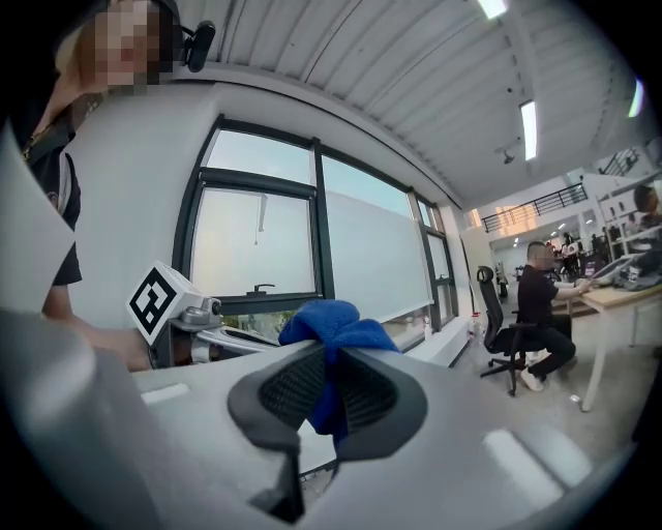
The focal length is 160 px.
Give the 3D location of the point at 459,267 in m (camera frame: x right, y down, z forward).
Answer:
(2.250, 0.038, 2.305)

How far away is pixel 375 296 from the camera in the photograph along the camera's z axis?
4.586ft

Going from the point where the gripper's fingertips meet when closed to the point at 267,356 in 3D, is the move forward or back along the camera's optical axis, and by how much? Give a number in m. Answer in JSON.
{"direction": "back", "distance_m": 0.034}

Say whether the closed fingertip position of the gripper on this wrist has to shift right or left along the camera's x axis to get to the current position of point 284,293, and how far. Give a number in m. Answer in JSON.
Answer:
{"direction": "left", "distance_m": 0.289}

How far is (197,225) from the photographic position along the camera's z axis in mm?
743

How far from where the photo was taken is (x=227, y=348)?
0.122 metres

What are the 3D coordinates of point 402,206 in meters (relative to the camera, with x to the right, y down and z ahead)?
(1.028, -0.858, 2.079)

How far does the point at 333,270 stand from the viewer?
119.5 cm

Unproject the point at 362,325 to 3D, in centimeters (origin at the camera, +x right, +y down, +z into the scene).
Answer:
(2.1, 4.2, 10.4)

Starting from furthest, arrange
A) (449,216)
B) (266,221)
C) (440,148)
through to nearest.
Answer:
(449,216)
(440,148)
(266,221)

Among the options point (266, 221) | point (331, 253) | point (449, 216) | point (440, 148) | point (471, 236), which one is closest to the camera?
point (266, 221)

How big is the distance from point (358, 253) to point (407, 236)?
0.947 meters

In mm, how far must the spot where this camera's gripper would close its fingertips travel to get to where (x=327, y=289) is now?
953

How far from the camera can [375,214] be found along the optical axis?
1.637 metres

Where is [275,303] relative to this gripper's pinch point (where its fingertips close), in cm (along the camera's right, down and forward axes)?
(-33.0, 17.6, 77.9)

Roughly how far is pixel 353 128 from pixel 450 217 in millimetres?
2375

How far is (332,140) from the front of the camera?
135.7 centimetres

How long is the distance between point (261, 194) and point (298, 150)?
0.663m

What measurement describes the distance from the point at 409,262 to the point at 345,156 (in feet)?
4.774

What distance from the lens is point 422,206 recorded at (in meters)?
2.476

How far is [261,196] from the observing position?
3.271 ft

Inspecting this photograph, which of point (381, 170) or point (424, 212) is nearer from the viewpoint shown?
point (381, 170)

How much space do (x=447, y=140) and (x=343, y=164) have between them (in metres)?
1.560

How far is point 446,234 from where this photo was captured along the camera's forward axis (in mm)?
2522

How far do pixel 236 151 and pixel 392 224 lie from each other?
1.737 metres

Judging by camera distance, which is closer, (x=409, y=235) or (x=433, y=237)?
(x=409, y=235)

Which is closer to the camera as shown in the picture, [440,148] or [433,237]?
[440,148]
